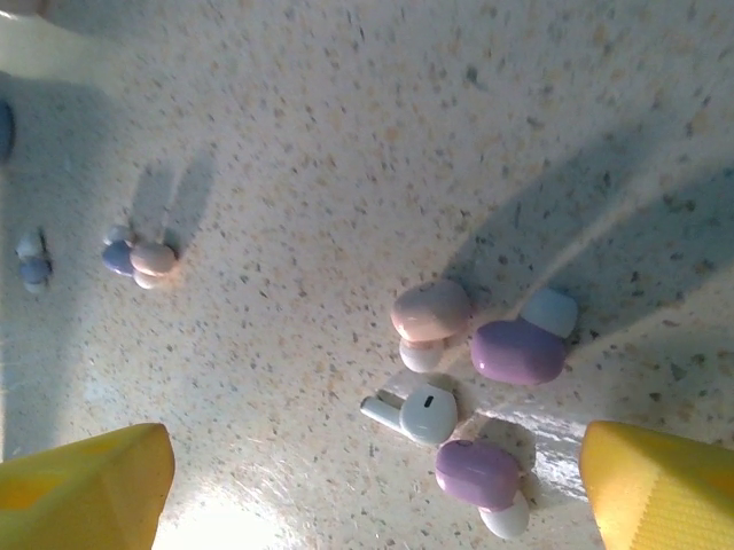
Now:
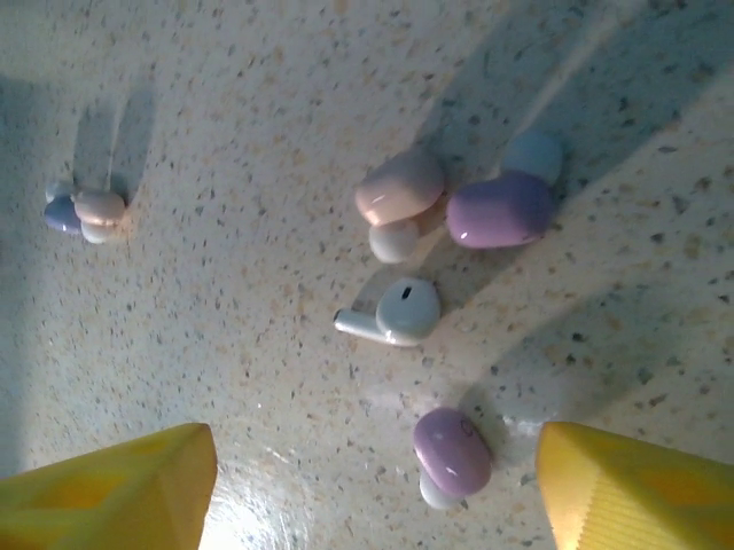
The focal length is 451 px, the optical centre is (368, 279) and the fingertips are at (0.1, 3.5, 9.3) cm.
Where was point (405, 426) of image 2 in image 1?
[415, 508]
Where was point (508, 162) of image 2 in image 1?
[528, 314]
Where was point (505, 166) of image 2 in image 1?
[524, 316]
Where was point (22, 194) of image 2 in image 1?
[80, 225]
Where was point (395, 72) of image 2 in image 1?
[435, 202]
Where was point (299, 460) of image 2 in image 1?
[316, 517]
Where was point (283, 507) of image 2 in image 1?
out of view
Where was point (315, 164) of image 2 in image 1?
[356, 264]
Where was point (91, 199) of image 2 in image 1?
[146, 253]
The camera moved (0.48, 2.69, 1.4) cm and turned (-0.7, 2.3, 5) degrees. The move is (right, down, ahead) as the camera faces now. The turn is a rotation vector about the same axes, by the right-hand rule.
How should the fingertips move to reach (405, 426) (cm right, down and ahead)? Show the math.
Same point in image 1: (415, 508)
Lens distortion: small
With the camera's turn undone = (415, 508) rotated by (0.7, -2.3, -5) degrees = (416, 496)
Shift in y = 496 − 426 = 70 px
Pixels from centre = 496 − 279 = 217 px
Depth = (focal length × move down − pixels from centre × move ahead) / shift = (451 × 2.69 − 217 × 1.4) / 70 = (1213.19 − 303.8) / 70 = 909.39 / 70 = 13.0 cm
Right of the camera = (x − centre x) × depth / focal length = (405 − 368) × 13.0 / 451 = 1.1 cm
Down from the camera = (y − centre y) × depth / focal length = (426 − 279) × 13.0 / 451 = 4.2 cm
Offset = (right, down, depth) − fingertips = (1.1, 4.2, 13.0) − (0.1, 3.5, 9.3) = (1.0, 0.7, 3.7) cm
Between the fingers? no
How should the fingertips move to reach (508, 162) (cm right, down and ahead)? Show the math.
Same point in image 1: (528, 314)
Lens distortion: small
With the camera's turn undone = (528, 314) rotated by (0.7, -2.3, -5) degrees = (510, 295)
Shift in y = 295 − 162 = 133 px
Pixels from centre = 295 − 279 = 16 px
Depth = (focal length × move down − pixels from centre × move ahead) / shift = (451 × 2.69 − 16 × 1.4) / 133 = (1213.19 − 22.4) / 133 = 1190.79 / 133 = 9.0 cm
Right of the camera = (x − centre x) × depth / focal length = (508 − 368) × 9.0 / 451 = 2.8 cm
Down from the camera = (y − centre y) × depth / focal length = (162 − 279) × 9.0 / 451 = -2.3 cm
Offset = (right, down, depth) − fingertips = (2.8, -2.3, 9.0) − (0.1, 3.5, 9.3) = (2.7, -5.8, -0.3) cm
Between the fingers? no
